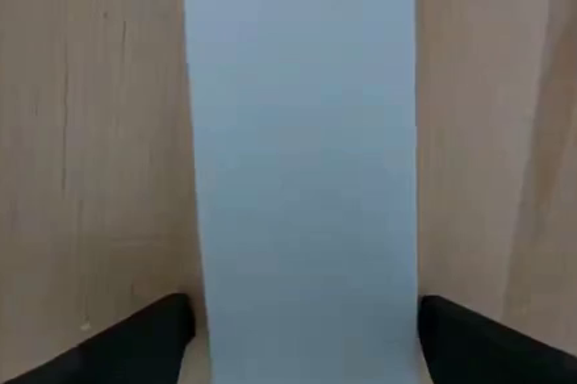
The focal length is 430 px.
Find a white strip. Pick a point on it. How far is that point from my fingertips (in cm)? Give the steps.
Where the fingertips would meet: at (303, 311), depth ≈ 10.9 cm
White strip: at (302, 63), depth ≈ 9.2 cm
Forward = object depth - fingertip depth = 9.2 - 10.9 = -1.7 cm
Right of the fingertips ≈ -0.2 cm
Down from the fingertips ≈ -5.6 cm
Straight-line distance = sqrt(forward^2 + right^2 + down^2) = sqrt((-1.7)^2 + (-0.2)^2 + (-5.6)^2) = 5.9 cm
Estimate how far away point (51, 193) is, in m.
0.10
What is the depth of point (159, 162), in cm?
10.1
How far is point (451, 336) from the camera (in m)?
0.09
